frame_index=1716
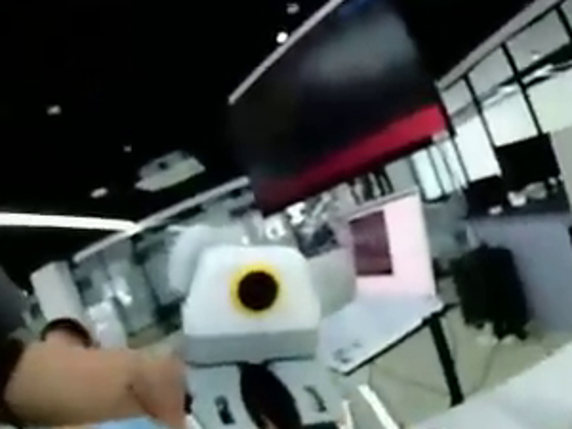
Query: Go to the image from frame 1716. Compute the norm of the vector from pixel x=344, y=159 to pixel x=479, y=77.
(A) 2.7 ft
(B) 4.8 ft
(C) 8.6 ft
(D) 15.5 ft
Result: D
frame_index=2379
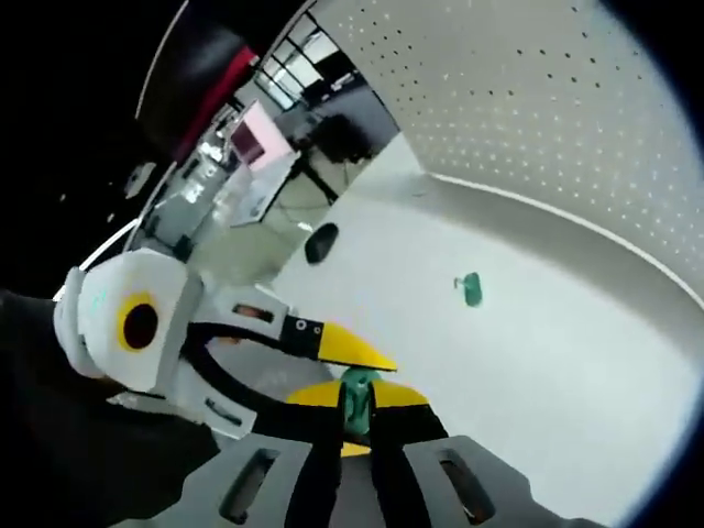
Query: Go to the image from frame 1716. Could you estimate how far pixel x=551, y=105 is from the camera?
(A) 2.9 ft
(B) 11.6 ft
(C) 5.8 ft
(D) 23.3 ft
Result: B
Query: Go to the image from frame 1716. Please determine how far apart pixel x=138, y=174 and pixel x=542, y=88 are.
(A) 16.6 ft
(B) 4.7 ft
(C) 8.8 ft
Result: A
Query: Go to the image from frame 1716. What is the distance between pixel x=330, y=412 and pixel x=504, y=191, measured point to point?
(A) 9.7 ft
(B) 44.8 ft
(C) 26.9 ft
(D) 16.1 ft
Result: A
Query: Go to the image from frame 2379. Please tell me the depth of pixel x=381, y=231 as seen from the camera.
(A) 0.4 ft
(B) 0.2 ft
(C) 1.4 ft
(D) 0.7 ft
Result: C
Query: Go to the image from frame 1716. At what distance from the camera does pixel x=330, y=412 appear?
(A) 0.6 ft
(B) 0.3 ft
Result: A
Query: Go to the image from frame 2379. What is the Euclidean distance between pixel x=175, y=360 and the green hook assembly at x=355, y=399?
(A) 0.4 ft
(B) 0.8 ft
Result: A
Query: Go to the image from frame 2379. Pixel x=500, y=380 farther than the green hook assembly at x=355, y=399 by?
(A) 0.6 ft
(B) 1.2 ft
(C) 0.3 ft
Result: C
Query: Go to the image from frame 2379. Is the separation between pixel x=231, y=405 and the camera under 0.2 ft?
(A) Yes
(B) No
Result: B
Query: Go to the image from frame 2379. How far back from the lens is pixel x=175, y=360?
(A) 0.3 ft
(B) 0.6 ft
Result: A
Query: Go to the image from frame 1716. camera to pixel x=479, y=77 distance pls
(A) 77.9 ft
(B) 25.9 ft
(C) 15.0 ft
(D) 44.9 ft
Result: C
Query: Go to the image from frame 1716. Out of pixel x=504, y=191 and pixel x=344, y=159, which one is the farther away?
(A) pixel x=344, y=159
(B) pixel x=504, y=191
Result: B
